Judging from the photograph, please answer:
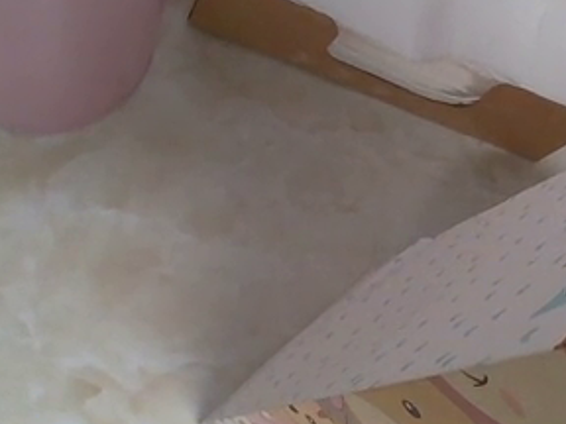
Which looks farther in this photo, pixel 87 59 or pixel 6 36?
pixel 87 59

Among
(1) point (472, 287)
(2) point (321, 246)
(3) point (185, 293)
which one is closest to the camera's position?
(1) point (472, 287)

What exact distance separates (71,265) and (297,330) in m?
0.102

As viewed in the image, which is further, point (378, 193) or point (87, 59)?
point (378, 193)

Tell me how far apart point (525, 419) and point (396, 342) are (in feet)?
0.219

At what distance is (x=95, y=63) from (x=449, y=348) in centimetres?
20.4

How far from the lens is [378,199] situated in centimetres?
38.7

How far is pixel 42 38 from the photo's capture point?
0.890 feet

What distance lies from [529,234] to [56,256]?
21.7cm

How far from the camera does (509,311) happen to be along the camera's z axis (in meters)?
0.138

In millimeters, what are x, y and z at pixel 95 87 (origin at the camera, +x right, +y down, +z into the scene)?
(-76, -51, 323)

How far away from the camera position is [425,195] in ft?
1.298

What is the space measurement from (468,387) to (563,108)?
0.903 ft

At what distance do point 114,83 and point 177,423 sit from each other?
5.68 inches

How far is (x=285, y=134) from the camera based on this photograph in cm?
38.2

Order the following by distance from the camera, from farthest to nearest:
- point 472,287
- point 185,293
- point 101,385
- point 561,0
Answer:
point 561,0, point 185,293, point 101,385, point 472,287

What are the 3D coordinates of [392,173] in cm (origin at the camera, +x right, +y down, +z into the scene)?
(5.6, -2.0, 39.3)

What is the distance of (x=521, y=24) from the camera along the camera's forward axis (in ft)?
1.257

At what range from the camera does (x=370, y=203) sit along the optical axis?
38.4cm

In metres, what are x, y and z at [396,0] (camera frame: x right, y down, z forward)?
(0.054, -0.101, 0.365)

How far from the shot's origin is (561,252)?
14.5cm

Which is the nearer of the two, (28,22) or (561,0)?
(28,22)

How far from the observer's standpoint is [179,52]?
37.8 cm
